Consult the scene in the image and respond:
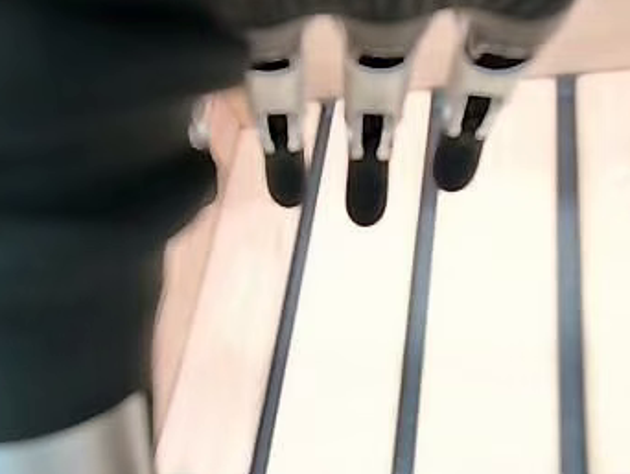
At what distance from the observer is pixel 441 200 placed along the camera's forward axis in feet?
1.062

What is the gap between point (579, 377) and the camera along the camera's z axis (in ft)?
0.826

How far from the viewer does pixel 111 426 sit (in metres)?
0.066

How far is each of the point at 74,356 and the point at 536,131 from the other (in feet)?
1.038

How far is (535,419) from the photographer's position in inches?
9.67

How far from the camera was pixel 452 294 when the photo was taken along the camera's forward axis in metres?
0.290

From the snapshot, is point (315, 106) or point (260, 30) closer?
point (260, 30)

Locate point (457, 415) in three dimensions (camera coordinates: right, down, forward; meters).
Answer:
(0.064, 0.080, 0.255)

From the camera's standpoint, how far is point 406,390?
0.268 meters

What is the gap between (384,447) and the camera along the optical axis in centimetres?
25.4

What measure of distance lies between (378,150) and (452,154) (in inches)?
0.74

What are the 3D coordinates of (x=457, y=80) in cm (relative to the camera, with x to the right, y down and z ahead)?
(3.1, -3.3, 13.7)

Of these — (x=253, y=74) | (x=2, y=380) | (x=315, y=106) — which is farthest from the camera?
(x=315, y=106)

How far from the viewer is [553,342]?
0.866ft

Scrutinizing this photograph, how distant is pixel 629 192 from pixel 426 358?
127mm

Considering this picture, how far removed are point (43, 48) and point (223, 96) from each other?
33.7 cm

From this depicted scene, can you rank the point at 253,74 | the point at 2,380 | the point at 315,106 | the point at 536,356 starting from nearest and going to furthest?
the point at 2,380 < the point at 253,74 < the point at 536,356 < the point at 315,106

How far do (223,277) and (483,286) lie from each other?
14.1 cm

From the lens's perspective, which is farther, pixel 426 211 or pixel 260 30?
pixel 426 211

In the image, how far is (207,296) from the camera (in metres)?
0.327

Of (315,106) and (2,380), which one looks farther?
(315,106)

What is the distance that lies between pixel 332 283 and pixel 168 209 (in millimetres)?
253

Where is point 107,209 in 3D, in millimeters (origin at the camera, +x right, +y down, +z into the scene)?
(-20, -3, 56)
